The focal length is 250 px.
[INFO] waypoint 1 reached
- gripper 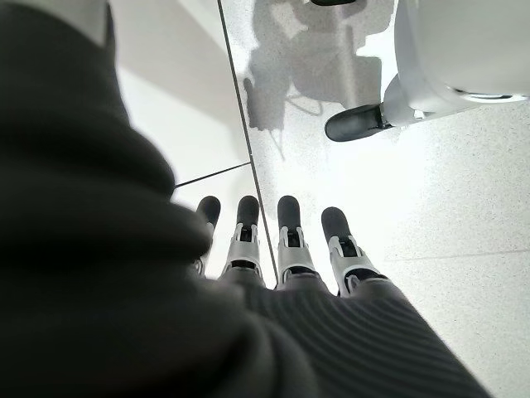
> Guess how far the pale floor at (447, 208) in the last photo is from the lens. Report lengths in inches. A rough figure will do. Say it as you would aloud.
twenty-two inches
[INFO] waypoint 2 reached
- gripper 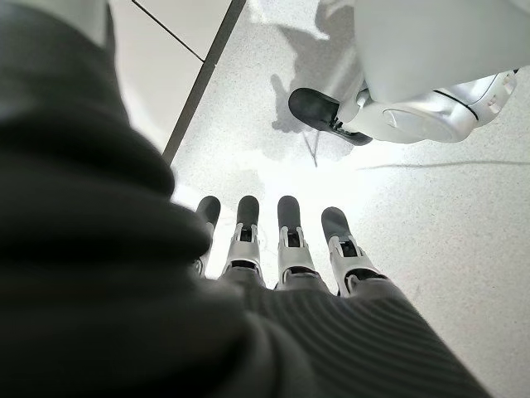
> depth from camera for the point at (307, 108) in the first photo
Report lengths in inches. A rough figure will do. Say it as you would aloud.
twenty-three inches
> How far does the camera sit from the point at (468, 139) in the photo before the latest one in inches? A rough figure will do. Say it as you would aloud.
twenty inches
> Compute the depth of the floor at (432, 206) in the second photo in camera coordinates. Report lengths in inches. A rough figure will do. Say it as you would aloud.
twenty-one inches
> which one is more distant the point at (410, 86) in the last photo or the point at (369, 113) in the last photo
the point at (369, 113) in the last photo
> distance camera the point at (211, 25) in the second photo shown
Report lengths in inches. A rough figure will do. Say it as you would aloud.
seventeen inches
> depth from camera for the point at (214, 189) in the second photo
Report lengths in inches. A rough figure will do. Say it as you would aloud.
twenty-four inches
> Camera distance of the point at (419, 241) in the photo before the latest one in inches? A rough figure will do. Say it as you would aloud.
twenty-three inches
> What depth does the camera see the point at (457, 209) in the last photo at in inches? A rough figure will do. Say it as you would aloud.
twenty-one inches
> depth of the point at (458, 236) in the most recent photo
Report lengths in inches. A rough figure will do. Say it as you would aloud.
twenty-one inches
